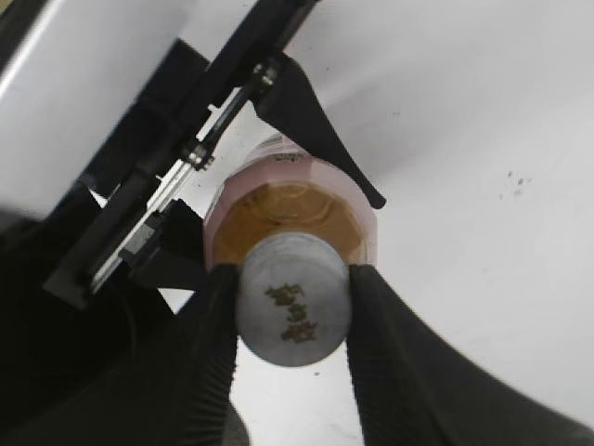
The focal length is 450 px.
**What depth does the camera see the small round light-grey plastic cap located at (292, 312) at?
A) 0.031 m B) 0.047 m C) 0.110 m D) 0.072 m**
C)

**The surface at (374, 28) farther than the surface at (118, 20) by?
A) 0.121 m B) 0.223 m C) 0.412 m D) 0.065 m**
B)

**depth from camera for the surface at (184, 400)
A) 0.139 m B) 0.621 m C) 0.294 m D) 0.066 m**
D)

